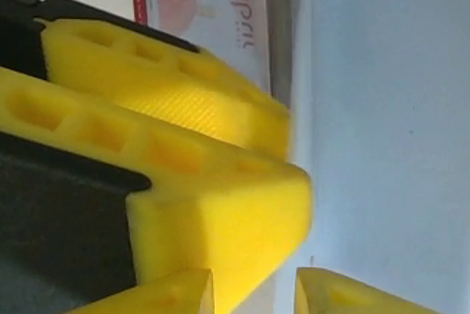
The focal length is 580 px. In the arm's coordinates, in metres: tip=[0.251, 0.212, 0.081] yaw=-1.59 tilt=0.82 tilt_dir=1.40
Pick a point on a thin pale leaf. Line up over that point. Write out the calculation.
Thin pale leaf: pixel (407, 121)
Where the gripper would land: (444, 175)
Gap right in the image ~ -0.011 m
Gap up in the image ~ 0.010 m
Image right, in the arm's axes = (cos(yaw), sin(yaw)) = (cos(-1.59), sin(-1.59)) = (-0.019, -1.000)
Image up, in the arm's axes = (-sin(yaw), cos(yaw)) = (1.000, -0.019)
Move = gap right * image right + gap up * image up = -0.011 * (-0.019, -1.000) + 0.010 * (1.000, -0.019) = (0.010, 0.011) m
Goal = tip + move = (0.251, 0.212) + (0.010, 0.011) = (0.261, 0.223) m
Distance to move = sqrt(0.010**2 + 0.011**2) = 0.015 m
Lined up before moving (within 0.02 m)? 0.015 < 0.02, so yes
